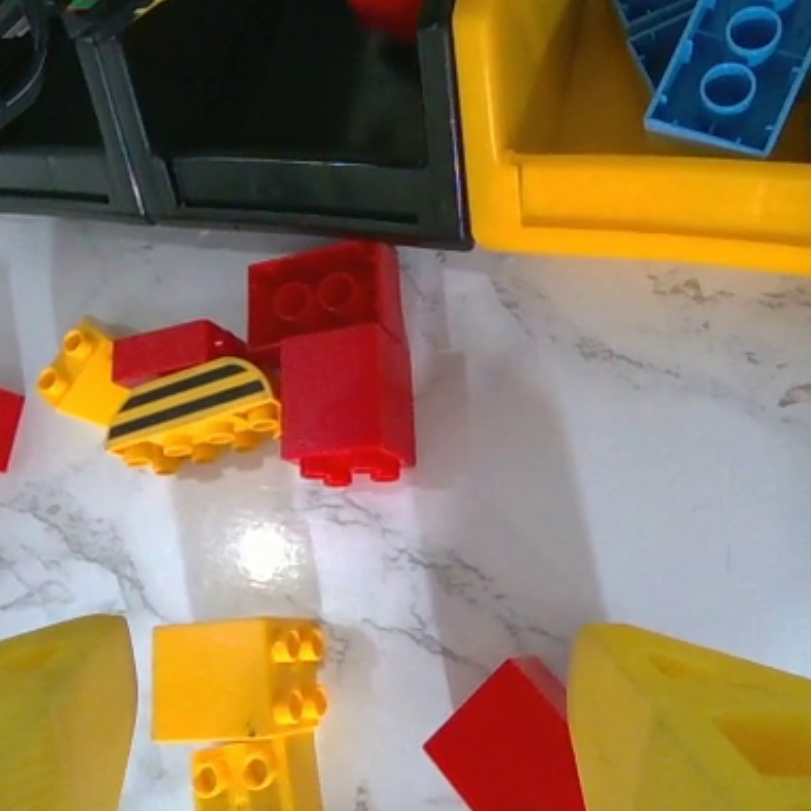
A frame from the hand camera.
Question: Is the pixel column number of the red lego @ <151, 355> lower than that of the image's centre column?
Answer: Yes.

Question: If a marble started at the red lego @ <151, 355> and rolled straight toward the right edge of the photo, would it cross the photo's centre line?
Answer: Yes.

